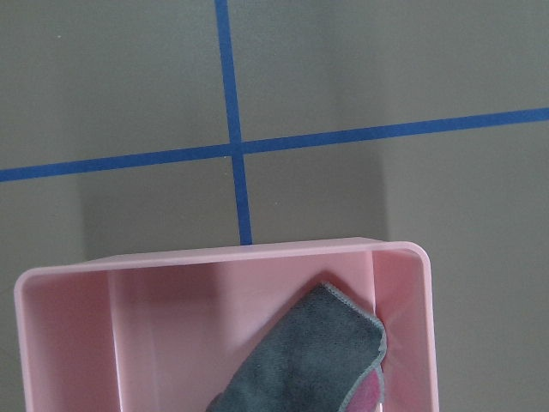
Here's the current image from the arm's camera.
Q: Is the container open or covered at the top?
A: Open at the top
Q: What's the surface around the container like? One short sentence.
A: It's a plain grey surface marked with crossing blue lines.
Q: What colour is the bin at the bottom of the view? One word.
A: Pink
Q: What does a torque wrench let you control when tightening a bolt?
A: The tightening torque applied
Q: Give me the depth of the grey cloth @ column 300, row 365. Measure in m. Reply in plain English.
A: The depth is 0.325 m.
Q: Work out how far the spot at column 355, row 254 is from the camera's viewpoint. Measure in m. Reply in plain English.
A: It's 0.336 m away.
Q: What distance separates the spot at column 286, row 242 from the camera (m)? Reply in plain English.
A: About 0.336 m.
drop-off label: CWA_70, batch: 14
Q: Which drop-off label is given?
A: CWA_70
